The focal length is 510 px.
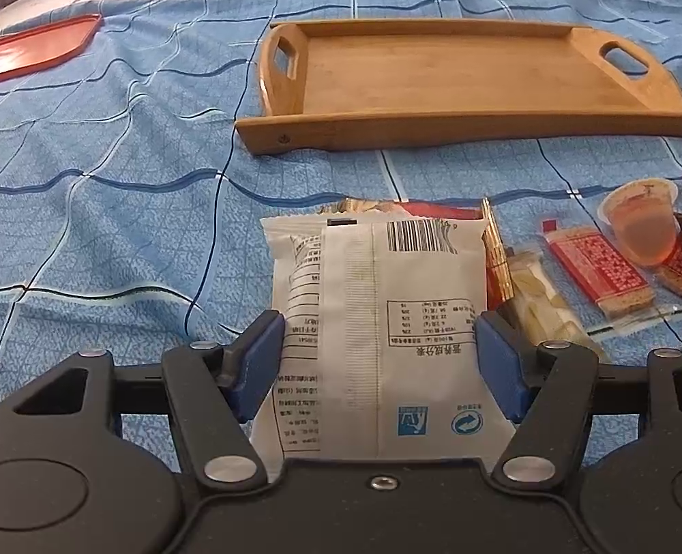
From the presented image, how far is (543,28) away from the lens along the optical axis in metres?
0.50

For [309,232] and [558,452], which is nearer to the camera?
[558,452]

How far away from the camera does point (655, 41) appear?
1.666 feet

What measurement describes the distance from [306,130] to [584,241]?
0.18 m

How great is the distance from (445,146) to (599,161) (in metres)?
0.11

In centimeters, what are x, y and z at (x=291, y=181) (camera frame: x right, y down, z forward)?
(-3.0, -5.7, 30.2)

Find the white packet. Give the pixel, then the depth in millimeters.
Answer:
(379,314), 156 millimeters

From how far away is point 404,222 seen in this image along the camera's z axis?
0.570 feet

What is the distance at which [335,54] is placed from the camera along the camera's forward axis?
1.503 feet

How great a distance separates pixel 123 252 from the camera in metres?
0.23

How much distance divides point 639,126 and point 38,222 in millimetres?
427

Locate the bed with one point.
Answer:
(45,211)

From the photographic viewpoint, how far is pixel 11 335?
0.688ft

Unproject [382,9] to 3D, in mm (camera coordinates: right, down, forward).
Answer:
(48, -330, 571)

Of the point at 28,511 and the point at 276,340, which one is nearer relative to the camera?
the point at 28,511

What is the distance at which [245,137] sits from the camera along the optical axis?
0.32m

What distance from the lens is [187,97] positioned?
0.39m

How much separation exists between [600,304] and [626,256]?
44mm

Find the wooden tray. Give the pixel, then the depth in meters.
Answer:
(454, 75), 0.410 meters

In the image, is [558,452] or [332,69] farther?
[332,69]
